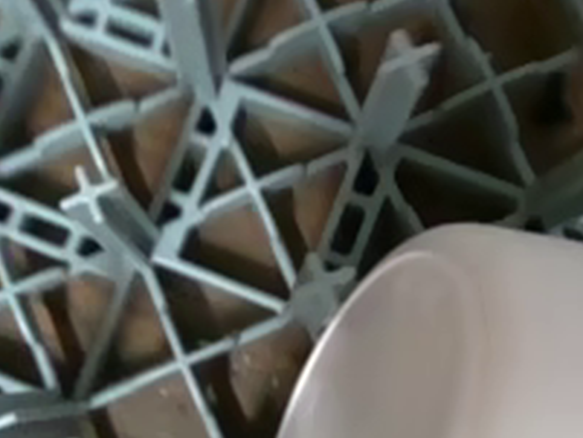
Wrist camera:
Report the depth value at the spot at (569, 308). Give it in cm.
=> 16.2
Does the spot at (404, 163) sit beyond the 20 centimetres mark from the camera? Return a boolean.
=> True
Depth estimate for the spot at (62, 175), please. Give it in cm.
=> 27.9
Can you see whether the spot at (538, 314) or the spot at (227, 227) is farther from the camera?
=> spot at (227, 227)
